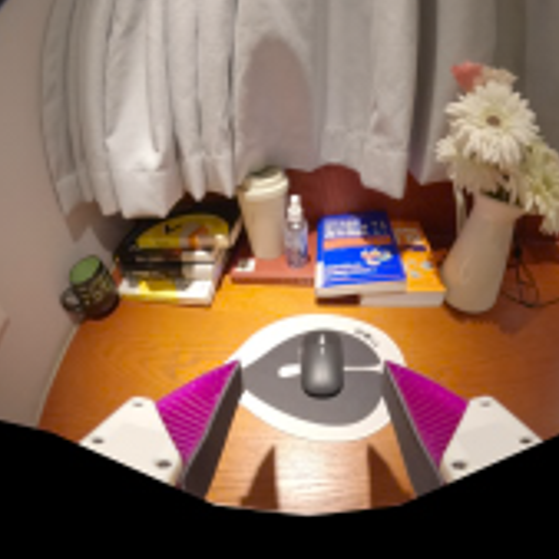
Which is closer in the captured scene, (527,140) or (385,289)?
(527,140)

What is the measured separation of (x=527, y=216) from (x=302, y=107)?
0.606 meters

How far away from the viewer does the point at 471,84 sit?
0.234m

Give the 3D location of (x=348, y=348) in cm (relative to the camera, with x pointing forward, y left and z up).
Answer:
(41.6, -10.2, -10.5)

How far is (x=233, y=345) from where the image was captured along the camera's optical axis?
1.463 feet

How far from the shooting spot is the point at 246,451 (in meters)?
0.321

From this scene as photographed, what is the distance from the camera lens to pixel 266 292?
20.61 inches

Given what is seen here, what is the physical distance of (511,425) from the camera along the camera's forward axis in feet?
0.222

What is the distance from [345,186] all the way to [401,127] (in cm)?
24.4

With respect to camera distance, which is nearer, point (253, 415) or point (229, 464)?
point (229, 464)

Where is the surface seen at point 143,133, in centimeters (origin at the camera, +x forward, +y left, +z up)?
(32.7, 19.1, 19.1)

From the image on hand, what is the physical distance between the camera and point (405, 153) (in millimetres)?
333

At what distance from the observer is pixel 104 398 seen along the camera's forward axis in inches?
14.78

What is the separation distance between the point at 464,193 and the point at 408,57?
280 millimetres

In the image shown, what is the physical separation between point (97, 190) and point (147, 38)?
0.794ft

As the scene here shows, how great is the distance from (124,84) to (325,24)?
0.333 meters

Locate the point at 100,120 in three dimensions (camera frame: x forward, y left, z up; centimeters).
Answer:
(30.7, 26.6, 21.6)

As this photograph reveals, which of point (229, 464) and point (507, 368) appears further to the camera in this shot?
point (507, 368)

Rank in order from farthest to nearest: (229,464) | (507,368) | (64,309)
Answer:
(64,309) → (507,368) → (229,464)

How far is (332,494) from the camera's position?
0.268 metres

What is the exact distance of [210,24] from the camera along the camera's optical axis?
243 mm

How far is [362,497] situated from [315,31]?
2.055ft

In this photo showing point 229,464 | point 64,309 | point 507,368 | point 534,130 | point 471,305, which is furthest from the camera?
point 64,309
